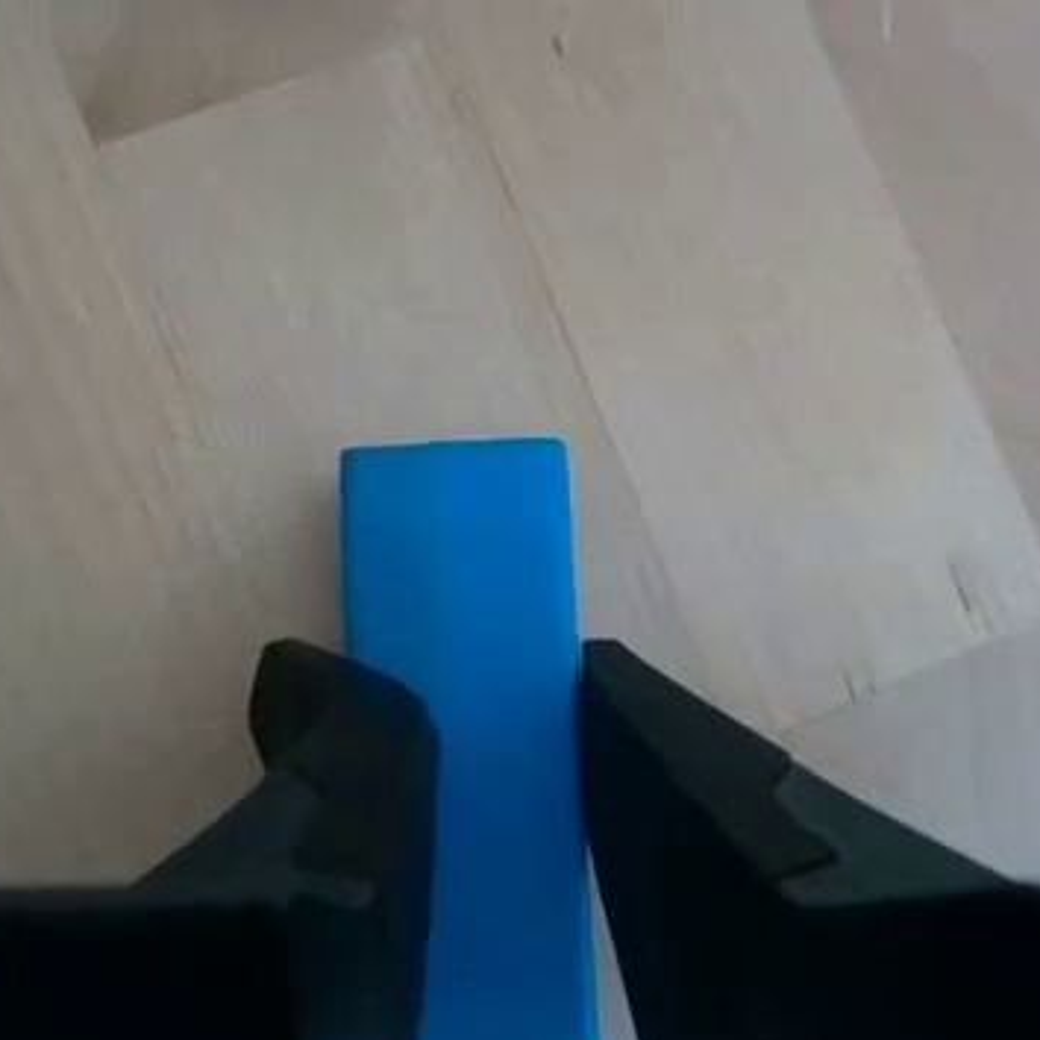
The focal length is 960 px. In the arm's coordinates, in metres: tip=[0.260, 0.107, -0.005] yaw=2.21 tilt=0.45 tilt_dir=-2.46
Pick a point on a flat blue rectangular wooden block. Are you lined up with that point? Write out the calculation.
Flat blue rectangular wooden block: at (465, 636)
Spot straight below the gripper: (520, 685)
Gap right in the picture ≈ -0.006 m
Gap up in the picture ≈ 0.006 m
Picture right, in the arm's axes = (cos(yaw), sin(yaw)) = (cos(2.21), sin(2.21)) = (-0.597, 0.803)
Picture up, in the arm's axes = (-sin(yaw), cos(yaw)) = (-0.803, -0.597)
Move = gap right × picture right + gap up × picture up = -0.006 × (-0.597, 0.803) + 0.006 × (-0.803, -0.597) = (-0.001, -0.008) m
Goal = tip + move = (0.260, 0.107) + (-0.001, -0.008) = (0.259, 0.099) m
Distance to move = √((-0.001)² + (-0.008)²) = 0.008 m
Lined up (within 0.02 m)? 0.008 < 0.02, so yes
